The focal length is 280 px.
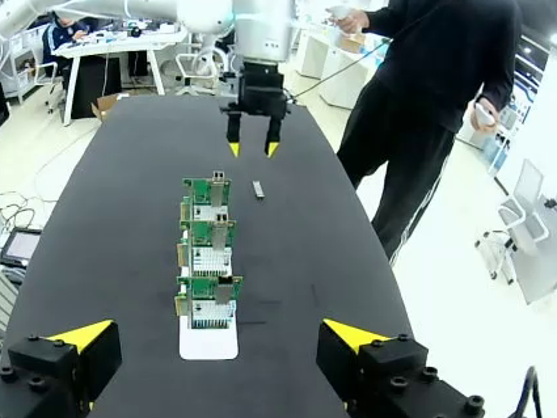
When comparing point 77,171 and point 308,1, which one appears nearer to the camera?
point 77,171

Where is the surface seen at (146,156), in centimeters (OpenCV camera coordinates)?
(-31.0, -13.1, 59.9)

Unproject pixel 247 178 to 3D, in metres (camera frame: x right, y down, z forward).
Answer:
(-0.069, -0.067, 0.609)

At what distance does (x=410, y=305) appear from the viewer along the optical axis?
1.419m

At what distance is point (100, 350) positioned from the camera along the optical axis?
80mm

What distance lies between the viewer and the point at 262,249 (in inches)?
18.82

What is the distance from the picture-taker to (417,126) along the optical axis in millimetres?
830

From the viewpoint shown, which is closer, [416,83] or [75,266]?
[75,266]

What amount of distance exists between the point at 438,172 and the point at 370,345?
1015 mm

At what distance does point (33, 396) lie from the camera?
1.44 inches

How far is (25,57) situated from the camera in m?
2.140

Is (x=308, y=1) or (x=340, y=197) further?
(x=308, y=1)

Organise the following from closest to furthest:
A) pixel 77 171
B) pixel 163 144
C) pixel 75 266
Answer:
pixel 75 266 → pixel 77 171 → pixel 163 144

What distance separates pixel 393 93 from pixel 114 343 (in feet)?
3.335

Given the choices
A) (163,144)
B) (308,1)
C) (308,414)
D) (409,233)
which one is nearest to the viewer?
(308,414)

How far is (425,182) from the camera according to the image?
923 mm

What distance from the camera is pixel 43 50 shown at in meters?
1.744

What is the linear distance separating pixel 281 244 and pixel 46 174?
6.322 ft

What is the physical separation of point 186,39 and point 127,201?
2361 mm

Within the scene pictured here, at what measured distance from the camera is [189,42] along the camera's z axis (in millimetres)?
2175

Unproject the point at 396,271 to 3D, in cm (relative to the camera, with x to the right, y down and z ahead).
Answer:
(74.0, 36.8, 157.1)

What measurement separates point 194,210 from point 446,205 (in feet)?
8.320

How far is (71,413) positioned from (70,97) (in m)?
2.715
